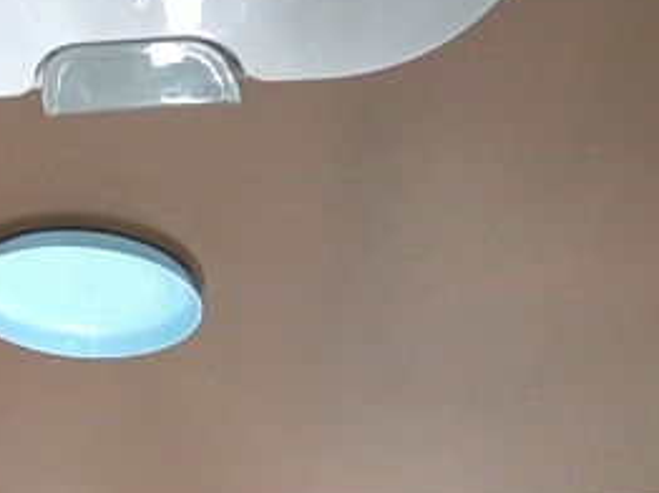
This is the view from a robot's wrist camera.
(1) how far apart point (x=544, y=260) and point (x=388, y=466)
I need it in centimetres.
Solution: Around 48.2 cm.
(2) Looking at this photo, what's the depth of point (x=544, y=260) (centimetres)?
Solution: Depth: 73.5 cm.
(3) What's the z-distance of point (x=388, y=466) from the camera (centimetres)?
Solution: It's about 114.2 cm away.
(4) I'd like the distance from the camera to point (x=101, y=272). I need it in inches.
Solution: 28.2 in or so.
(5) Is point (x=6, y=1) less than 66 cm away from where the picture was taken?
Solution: Yes.
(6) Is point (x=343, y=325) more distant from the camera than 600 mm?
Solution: Yes.
